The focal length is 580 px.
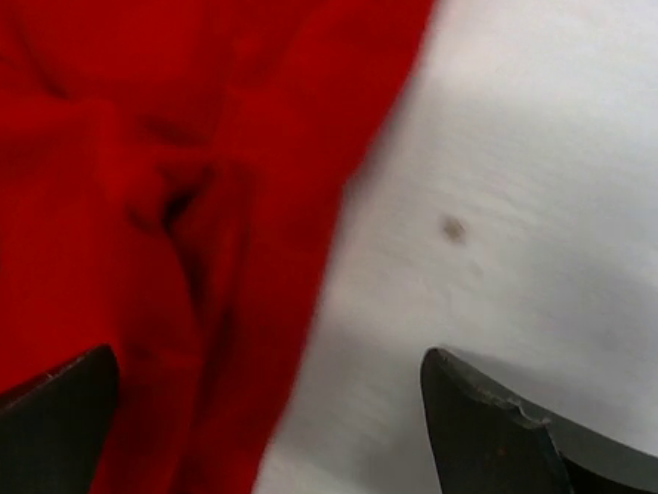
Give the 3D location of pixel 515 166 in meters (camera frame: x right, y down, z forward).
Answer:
(0.045, -0.019, 0.146)

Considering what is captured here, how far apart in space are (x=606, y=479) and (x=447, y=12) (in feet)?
0.395

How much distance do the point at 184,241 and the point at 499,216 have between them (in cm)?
8.3

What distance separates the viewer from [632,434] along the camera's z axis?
0.133 m

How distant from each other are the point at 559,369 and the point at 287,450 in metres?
0.079

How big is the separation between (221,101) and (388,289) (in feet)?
0.240

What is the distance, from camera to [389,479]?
155 mm

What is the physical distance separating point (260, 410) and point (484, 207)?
83mm

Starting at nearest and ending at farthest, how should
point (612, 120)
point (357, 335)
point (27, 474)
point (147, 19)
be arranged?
point (27, 474)
point (612, 120)
point (357, 335)
point (147, 19)

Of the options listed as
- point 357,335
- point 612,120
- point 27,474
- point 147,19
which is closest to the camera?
point 27,474

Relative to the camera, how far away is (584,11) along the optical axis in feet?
0.464

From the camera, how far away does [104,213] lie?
0.510ft

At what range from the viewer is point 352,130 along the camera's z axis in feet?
0.500

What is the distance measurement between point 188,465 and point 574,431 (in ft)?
0.356

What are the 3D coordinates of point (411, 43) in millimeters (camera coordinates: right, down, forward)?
(21, -52, 155)

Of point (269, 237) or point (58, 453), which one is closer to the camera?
point (58, 453)

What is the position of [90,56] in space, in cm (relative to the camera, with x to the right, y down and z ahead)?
(-7.9, -6.3, 19.2)

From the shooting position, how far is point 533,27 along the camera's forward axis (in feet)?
0.478

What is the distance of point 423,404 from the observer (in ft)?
0.503

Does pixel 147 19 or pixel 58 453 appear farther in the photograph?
pixel 147 19

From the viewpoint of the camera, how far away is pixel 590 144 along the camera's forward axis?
140mm

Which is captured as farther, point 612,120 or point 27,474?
point 612,120

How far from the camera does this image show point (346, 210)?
0.531ft
